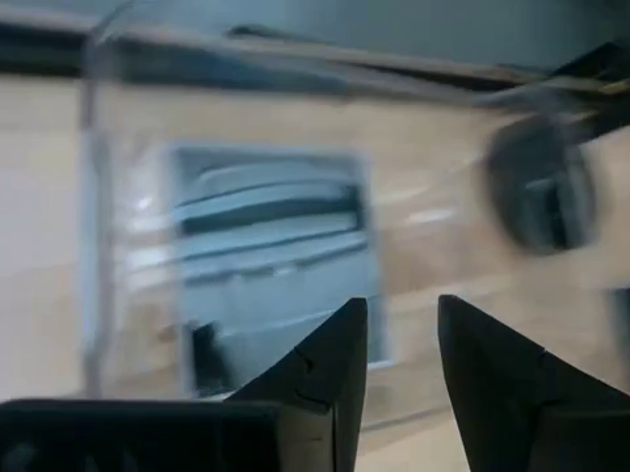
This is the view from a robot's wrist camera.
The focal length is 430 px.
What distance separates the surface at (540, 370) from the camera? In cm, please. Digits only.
6
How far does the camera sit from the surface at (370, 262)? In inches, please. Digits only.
12
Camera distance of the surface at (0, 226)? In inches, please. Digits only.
8
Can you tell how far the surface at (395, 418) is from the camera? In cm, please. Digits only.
28
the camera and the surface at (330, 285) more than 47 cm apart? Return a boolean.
false
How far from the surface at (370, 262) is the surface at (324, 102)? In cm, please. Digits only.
12
